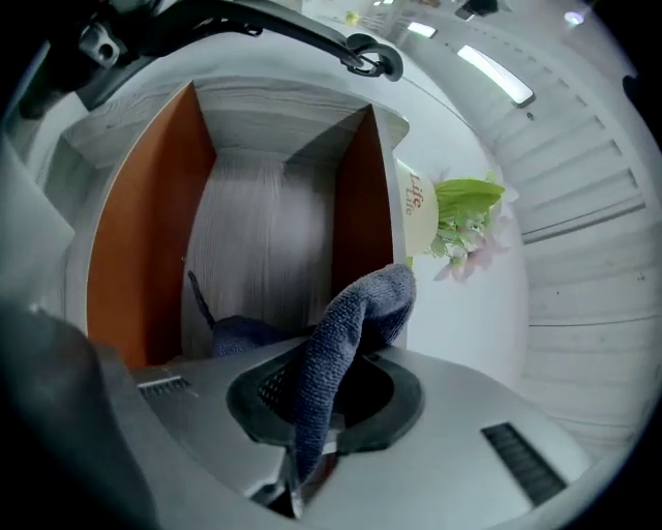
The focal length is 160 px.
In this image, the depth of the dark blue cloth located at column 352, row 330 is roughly 7 cm.
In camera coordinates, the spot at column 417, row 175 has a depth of 14 cm.
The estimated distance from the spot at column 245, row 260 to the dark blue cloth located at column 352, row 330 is 17 cm.
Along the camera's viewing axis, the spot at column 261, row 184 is 21 cm out.
